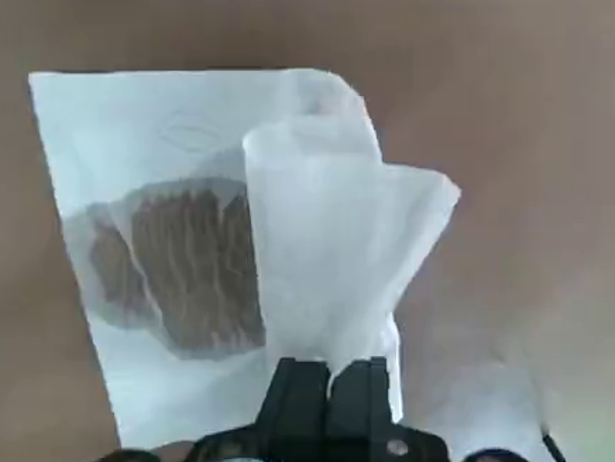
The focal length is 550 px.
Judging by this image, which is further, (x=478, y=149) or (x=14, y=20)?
(x=478, y=149)

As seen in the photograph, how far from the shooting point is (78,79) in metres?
0.129

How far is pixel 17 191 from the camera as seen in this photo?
14.0 centimetres

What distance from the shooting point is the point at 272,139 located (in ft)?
0.470

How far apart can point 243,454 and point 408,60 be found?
9.9 centimetres

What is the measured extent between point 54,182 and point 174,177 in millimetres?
28

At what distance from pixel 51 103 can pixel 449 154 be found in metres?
0.102

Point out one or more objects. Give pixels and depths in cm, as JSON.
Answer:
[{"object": "tissue", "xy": [320, 225], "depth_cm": 15.4}]

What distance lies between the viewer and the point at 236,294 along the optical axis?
0.549ft

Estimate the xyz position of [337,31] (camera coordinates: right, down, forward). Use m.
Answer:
(0.008, -0.049, 0.131)

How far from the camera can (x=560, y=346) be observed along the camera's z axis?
0.680 feet

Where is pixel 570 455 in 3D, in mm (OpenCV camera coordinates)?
(126, 107, 250)

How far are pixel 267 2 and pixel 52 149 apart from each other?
6.2cm

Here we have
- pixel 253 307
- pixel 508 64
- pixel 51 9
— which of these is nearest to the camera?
pixel 51 9

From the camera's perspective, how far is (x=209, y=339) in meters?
0.175

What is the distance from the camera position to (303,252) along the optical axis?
0.510 ft

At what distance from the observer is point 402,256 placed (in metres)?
0.161

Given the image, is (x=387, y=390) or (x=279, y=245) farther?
(x=279, y=245)
